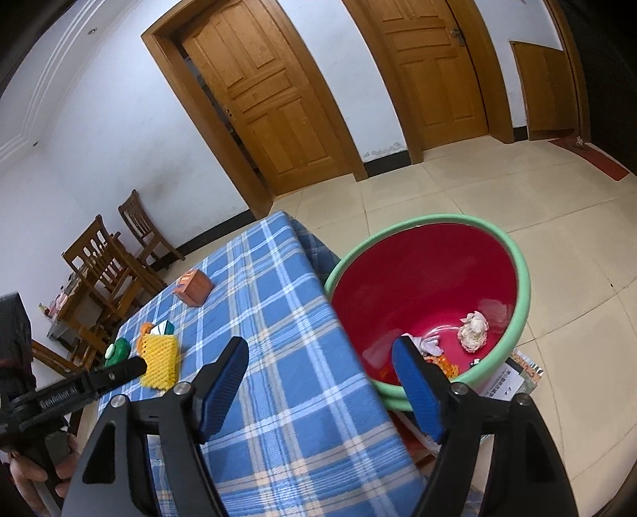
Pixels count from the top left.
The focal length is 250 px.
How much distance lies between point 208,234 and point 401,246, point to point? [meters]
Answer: 2.166 m
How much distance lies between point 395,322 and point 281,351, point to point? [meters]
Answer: 0.261 m
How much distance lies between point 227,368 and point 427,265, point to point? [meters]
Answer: 0.344 m
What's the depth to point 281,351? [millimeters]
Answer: 236 mm
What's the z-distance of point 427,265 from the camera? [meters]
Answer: 0.359 m
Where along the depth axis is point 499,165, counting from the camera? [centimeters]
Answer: 116.7 cm
